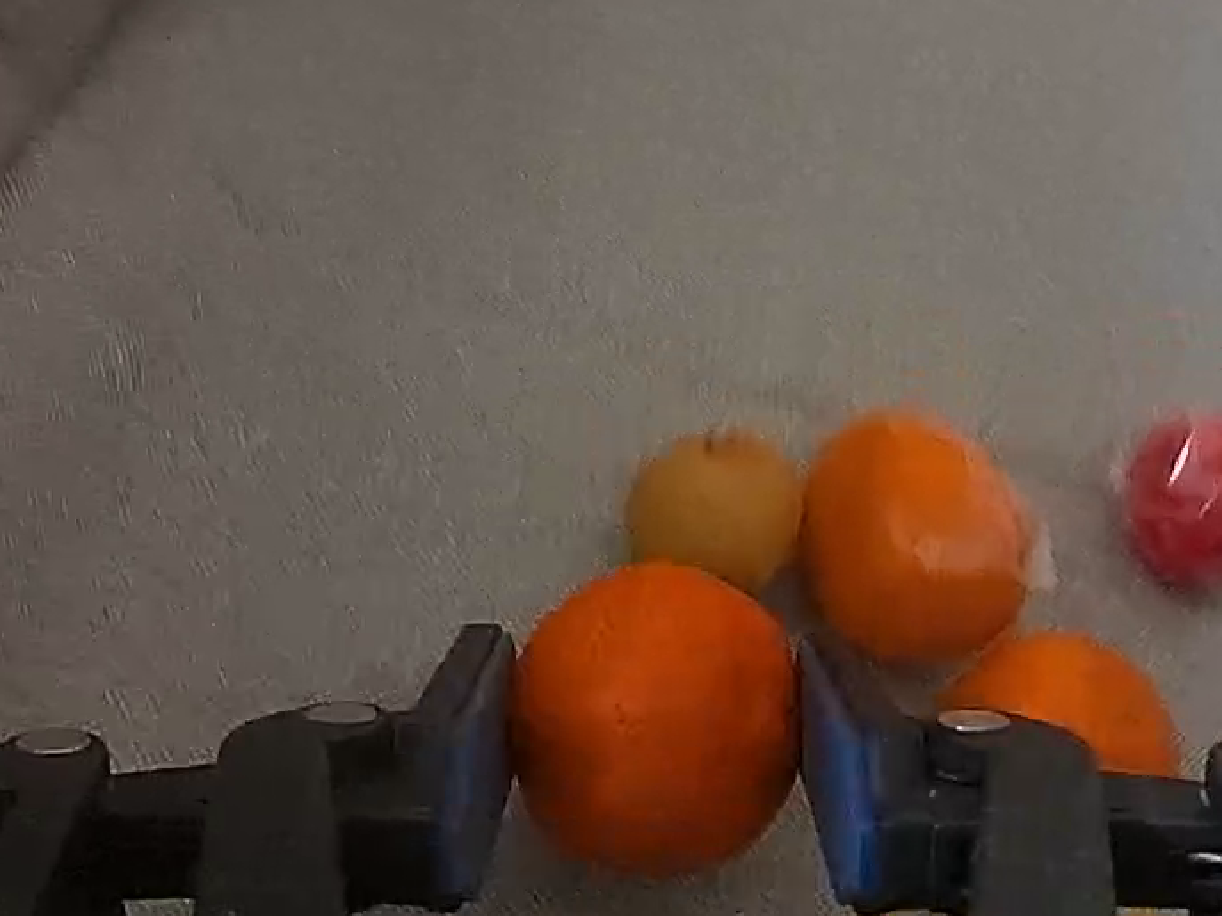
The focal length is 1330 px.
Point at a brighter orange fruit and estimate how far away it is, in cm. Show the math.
Location: (657, 698)
Edge pixels: (645, 565), (660, 874)
Size in pixels = √((660 − 645)² + (874 − 565)²) = 309 px
Actual size ≈ 3.3 cm
Depth = focal length × actual size ÷ size in pixels = 1330 × 3.3 ÷ 309 = 14.2 cm
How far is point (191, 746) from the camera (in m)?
0.16
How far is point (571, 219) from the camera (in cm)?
23.7
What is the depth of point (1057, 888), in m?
0.08
